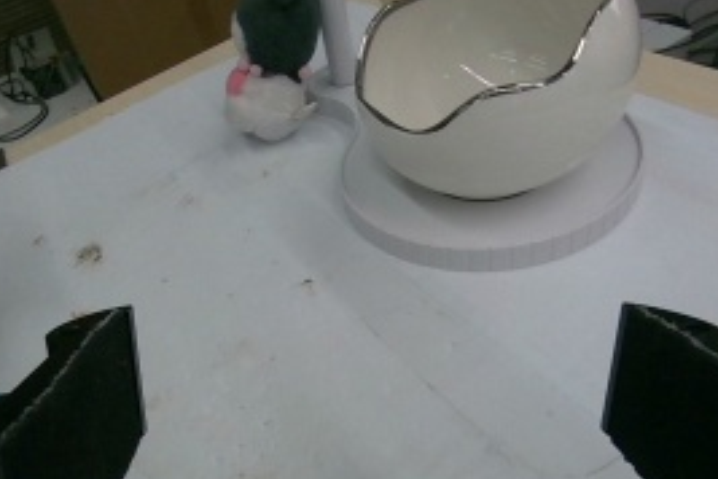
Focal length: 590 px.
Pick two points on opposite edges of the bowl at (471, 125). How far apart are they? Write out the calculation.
Actual size ≈ 12.7 cm
Opposite edges: (359, 95), (630, 95)
Apparent size = 630 − 359 = 271 px
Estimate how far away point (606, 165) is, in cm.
30.1
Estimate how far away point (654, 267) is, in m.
0.266
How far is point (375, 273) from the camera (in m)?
0.304
